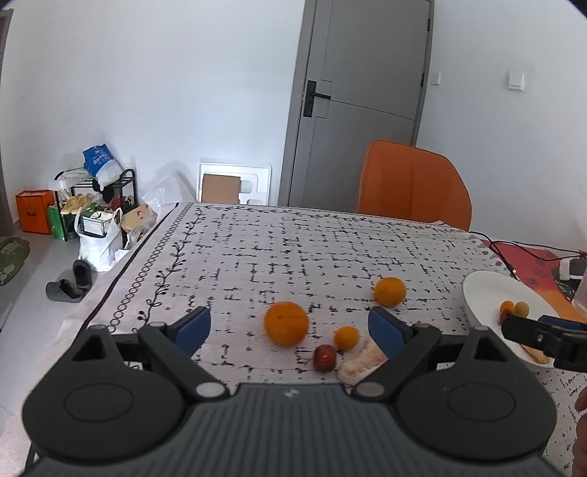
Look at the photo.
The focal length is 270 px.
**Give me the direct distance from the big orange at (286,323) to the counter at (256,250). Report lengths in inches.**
6.8

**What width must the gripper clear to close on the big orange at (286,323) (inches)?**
1.6

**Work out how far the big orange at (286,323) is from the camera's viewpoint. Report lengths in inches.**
9.2

